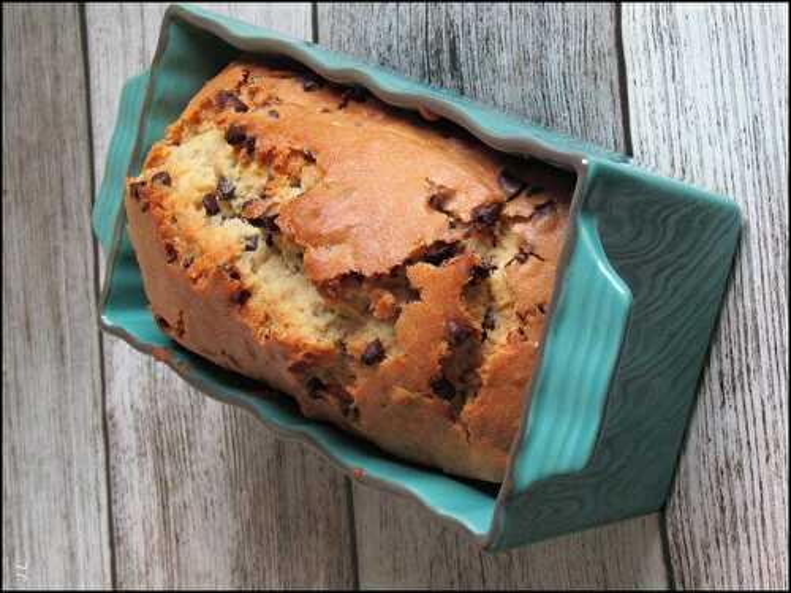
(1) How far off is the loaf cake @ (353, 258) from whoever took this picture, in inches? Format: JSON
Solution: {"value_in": 32.7}
